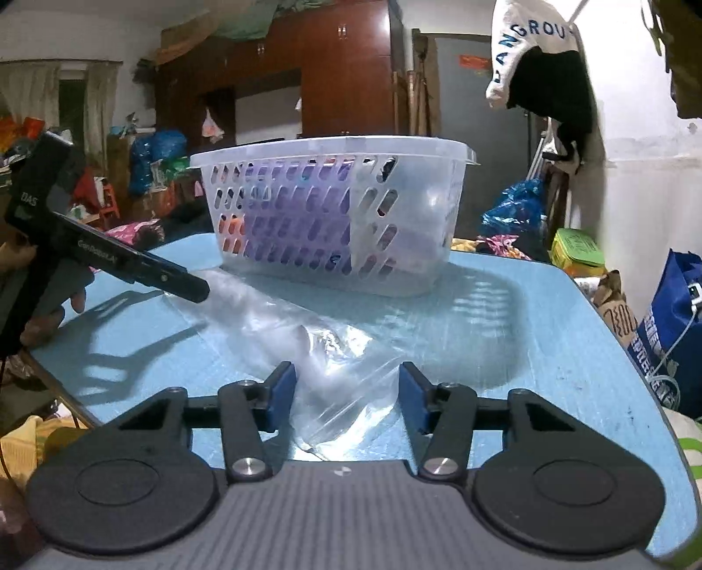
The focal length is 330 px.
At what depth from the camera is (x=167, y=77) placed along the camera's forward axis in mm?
2602

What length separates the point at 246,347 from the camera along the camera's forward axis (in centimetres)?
19.7

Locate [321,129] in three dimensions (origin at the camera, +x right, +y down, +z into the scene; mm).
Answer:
(-214, -1320, 2383)

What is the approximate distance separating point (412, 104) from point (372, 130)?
50.5 cm

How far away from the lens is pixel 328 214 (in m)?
0.26

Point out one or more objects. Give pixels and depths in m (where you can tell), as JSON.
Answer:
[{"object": "blue tabletop", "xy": [548, 333], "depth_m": 0.209}, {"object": "white slotted basket", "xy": [333, 211], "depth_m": 0.255}, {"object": "clear plastic bag", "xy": [324, 351]}]

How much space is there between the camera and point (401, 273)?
0.26 m

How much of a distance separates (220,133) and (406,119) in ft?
6.12

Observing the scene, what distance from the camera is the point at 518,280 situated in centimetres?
31.0

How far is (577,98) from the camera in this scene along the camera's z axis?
0.87 m

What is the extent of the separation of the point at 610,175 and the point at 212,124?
327.1cm

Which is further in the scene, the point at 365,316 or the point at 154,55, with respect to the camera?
the point at 154,55

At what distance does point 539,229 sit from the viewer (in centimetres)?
135.3

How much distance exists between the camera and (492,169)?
2.34 metres

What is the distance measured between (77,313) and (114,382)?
0.15 m

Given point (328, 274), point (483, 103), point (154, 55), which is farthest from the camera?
point (154, 55)

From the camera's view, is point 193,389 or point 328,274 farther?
point 328,274

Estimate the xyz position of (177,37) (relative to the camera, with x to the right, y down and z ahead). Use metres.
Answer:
(-1.865, -2.797, 2.349)
